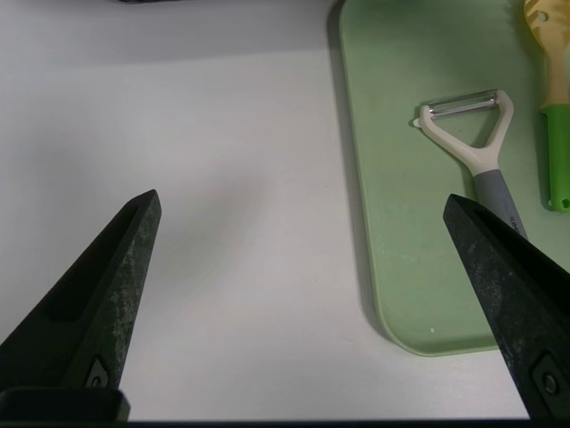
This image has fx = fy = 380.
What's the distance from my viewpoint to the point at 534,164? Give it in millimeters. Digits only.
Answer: 279
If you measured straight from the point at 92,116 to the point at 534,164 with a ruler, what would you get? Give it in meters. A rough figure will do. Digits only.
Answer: 0.32
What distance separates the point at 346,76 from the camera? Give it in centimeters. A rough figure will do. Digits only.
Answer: 28
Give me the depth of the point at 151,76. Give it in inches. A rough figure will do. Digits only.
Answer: 11
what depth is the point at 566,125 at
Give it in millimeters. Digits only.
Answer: 271
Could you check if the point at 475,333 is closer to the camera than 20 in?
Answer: Yes.
